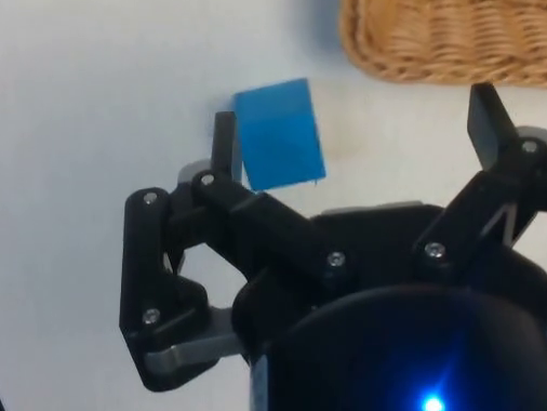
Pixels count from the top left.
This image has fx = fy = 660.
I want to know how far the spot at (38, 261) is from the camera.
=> 49.9 cm
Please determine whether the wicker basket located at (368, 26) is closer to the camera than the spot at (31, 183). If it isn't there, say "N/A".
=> yes
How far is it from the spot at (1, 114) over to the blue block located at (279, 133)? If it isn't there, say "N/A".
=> 18.8 cm
